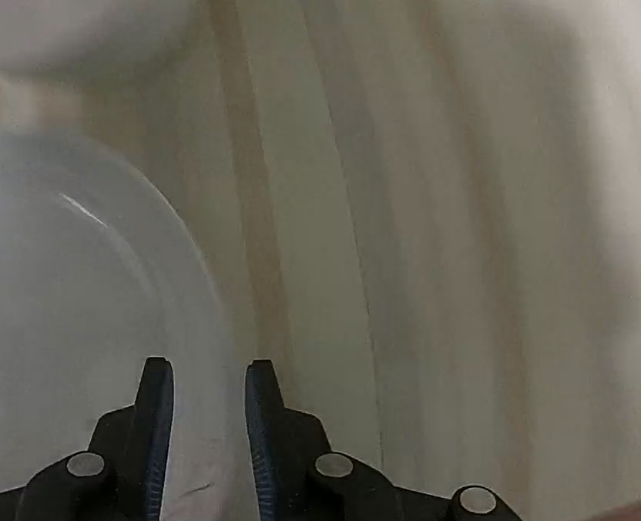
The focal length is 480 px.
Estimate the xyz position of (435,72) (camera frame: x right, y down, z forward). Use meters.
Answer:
(0.050, -0.075, 0.181)

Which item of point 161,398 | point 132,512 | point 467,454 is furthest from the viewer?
point 467,454

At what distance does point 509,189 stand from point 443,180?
0.03 m

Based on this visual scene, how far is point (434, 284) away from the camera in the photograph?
172mm

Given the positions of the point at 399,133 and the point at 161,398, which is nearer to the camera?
the point at 161,398

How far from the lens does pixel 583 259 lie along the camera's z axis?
169mm

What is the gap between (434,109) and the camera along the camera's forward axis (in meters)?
0.18

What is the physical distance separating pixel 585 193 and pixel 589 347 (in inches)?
2.34

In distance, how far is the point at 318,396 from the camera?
0.560 feet

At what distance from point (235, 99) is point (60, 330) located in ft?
0.39

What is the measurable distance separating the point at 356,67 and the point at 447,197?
0.207ft

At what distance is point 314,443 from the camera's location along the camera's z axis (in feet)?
0.29

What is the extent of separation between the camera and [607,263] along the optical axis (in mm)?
169

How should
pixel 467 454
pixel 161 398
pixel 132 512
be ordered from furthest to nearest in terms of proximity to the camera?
pixel 467 454
pixel 161 398
pixel 132 512

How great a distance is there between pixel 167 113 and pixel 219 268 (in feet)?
0.23

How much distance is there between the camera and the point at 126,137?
7.29 inches

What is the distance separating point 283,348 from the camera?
0.568 feet

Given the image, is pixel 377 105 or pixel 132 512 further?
pixel 377 105

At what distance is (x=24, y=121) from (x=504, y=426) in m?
0.25

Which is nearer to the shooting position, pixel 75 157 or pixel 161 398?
pixel 161 398

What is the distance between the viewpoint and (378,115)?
180 mm

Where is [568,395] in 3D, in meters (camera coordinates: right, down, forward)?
(0.100, 0.051, 0.164)

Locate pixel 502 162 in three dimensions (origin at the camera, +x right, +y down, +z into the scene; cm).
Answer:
(7.3, -3.7, 17.5)
